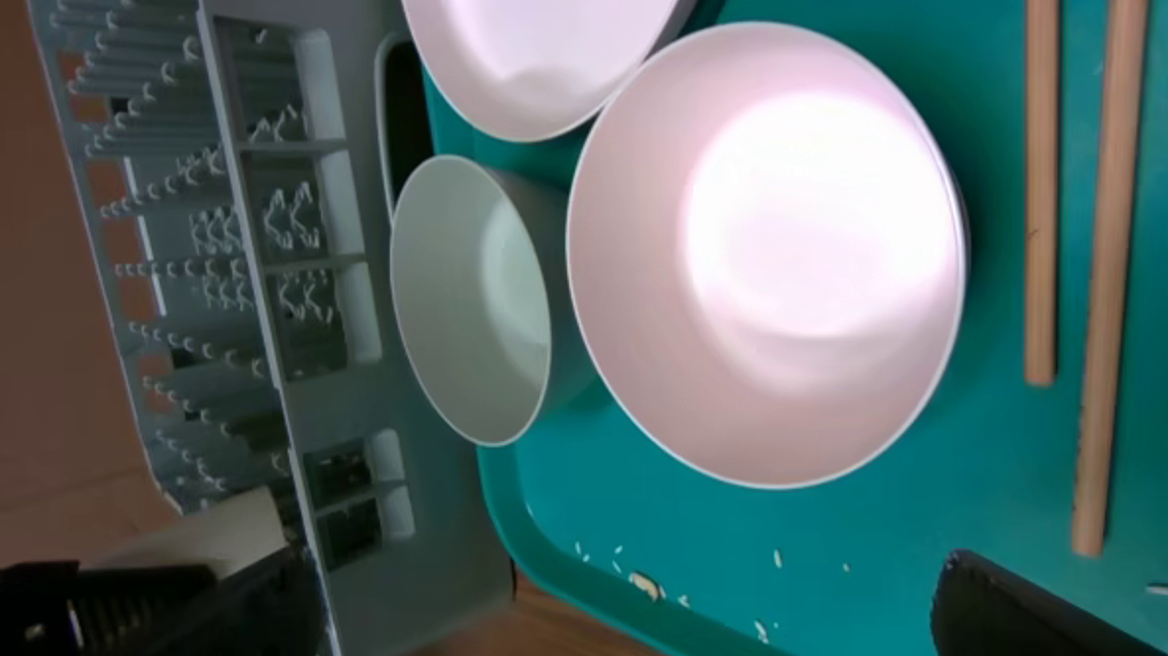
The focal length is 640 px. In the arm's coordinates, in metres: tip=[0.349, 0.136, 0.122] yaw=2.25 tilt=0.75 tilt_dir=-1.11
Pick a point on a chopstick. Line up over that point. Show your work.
Chopstick: at (1109, 201)
Going straight down, the gripper lands at: (877, 410)
Gap right in the picture ≈ 0.036 m
Gap up in the picture ≈ 0.053 m
Picture right, in the arm's axes = (cos(yaw), sin(yaw)) = (cos(2.25), sin(2.25)) = (-0.628, 0.778)
Picture up, in the arm's axes = (-sin(yaw), cos(yaw)) = (-0.778, -0.628)
Move = gap right × picture right + gap up × picture up = 0.036 × (-0.628, 0.778) + 0.053 × (-0.778, -0.628) = (-0.064, -0.005) m
Target = tip + move = (0.349, 0.136) + (-0.064, -0.005) = (0.285, 0.131) m
Length of the move = √((-0.064)² + (-0.005)²) = 0.064 m
Already lined up (within 0.02 m)? 0.064 ≥ 0.02, so no
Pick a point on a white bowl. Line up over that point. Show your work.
White bowl: at (769, 231)
Going straight down, the gripper lands at: (877, 410)
Gap right in the picture ≈ -0.050 m
Gap up in the picture ≈ 0.039 m
Picture right, in the arm's axes = (cos(yaw), sin(yaw)) = (cos(2.25), sin(2.25)) = (-0.628, 0.778)
Picture up, in the arm's axes = (-sin(yaw), cos(yaw)) = (-0.778, -0.628)
Move = gap right × picture right + gap up × picture up = -0.050 × (-0.628, 0.778) + 0.039 × (-0.778, -0.628) = (0.001, -0.063) m
Target = tip + move = (0.349, 0.136) + (0.001, -0.063) = (0.350, 0.073) m
Length of the move = √(0.001² + (-0.063)²) = 0.063 m
Already lined up (within 0.02 m)? 0.063 ≥ 0.02, so no
